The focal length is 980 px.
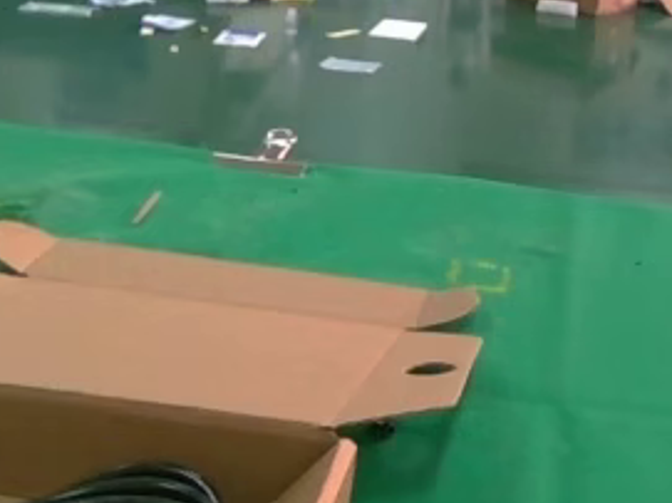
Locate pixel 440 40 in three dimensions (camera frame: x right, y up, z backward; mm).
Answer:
(394, 799, -3653)

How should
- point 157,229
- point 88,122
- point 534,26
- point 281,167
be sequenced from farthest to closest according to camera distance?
point 534,26 → point 88,122 → point 281,167 → point 157,229

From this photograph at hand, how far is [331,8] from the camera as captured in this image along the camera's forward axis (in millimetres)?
3971

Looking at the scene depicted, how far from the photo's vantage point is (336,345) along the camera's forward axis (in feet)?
1.704

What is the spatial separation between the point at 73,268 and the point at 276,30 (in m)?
3.214

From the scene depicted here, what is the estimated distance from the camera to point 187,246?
2.149 ft

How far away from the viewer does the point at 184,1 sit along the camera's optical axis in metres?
3.973

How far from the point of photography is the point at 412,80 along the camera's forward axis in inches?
130.76

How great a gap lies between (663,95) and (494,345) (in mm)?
2933

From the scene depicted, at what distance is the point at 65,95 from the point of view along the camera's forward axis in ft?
10.309

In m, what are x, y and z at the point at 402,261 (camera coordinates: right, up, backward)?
(0.045, -0.006, -0.640)

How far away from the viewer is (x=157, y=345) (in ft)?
1.631

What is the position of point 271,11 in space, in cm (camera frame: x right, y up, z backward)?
(-24.9, 96.0, -394.6)

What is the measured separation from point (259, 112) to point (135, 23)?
968 millimetres

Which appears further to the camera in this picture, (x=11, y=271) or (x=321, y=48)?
(x=321, y=48)

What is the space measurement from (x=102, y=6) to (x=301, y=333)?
11.824ft

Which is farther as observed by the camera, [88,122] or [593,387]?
[88,122]

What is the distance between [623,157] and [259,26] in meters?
1.601

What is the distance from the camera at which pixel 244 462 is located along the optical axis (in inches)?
16.16

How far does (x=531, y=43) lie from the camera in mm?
3651

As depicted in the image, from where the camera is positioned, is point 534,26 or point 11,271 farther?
point 534,26

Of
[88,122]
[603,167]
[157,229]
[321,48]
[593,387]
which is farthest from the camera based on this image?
[321,48]

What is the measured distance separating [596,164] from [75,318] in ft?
7.935
